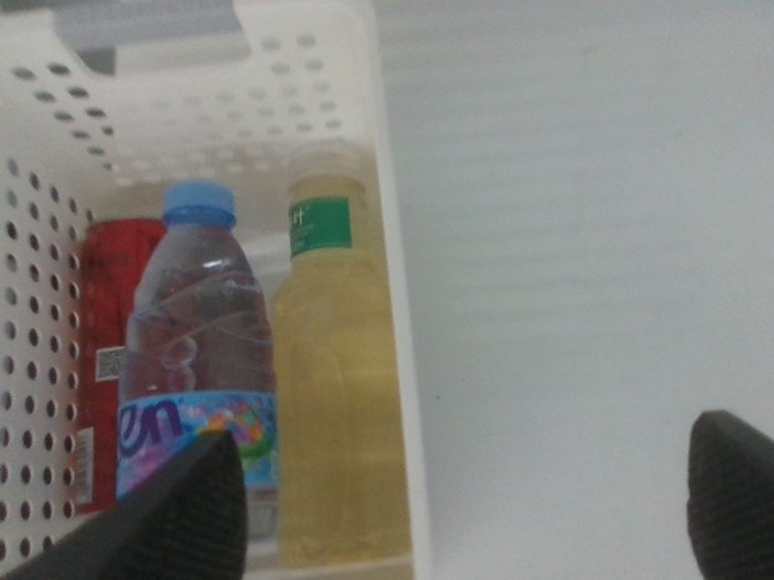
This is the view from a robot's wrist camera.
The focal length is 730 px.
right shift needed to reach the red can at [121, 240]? No
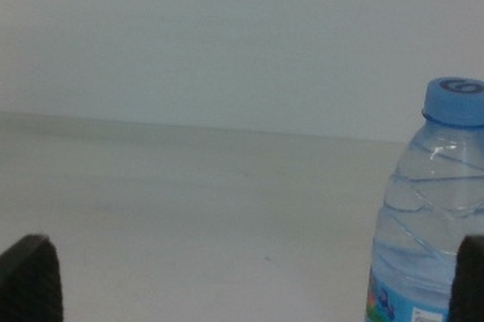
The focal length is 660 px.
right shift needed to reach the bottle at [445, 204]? Yes
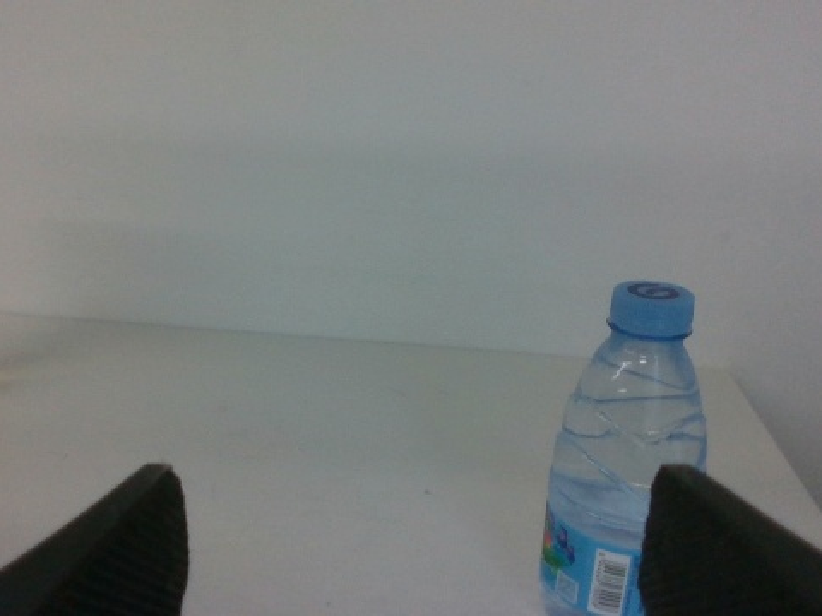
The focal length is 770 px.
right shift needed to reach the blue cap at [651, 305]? Yes
